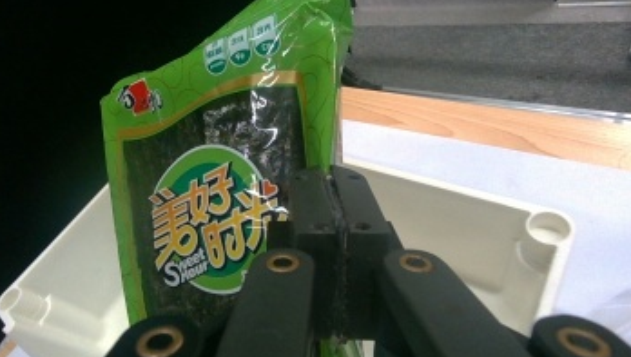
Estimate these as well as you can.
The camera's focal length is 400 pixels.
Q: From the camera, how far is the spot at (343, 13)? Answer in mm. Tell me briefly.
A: Along the camera's viewing axis, the spot at (343, 13) is 123 mm out.
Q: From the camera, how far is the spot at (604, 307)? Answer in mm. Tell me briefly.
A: Along the camera's viewing axis, the spot at (604, 307) is 228 mm out.
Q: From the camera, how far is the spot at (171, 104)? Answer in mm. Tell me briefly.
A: Along the camera's viewing axis, the spot at (171, 104) is 138 mm out.
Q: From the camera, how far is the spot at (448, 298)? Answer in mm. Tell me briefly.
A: Along the camera's viewing axis, the spot at (448, 298) is 63 mm out.
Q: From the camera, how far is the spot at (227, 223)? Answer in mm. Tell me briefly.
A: Along the camera's viewing axis, the spot at (227, 223) is 126 mm out.
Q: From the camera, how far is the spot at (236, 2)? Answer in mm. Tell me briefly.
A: Along the camera's viewing axis, the spot at (236, 2) is 1203 mm out.
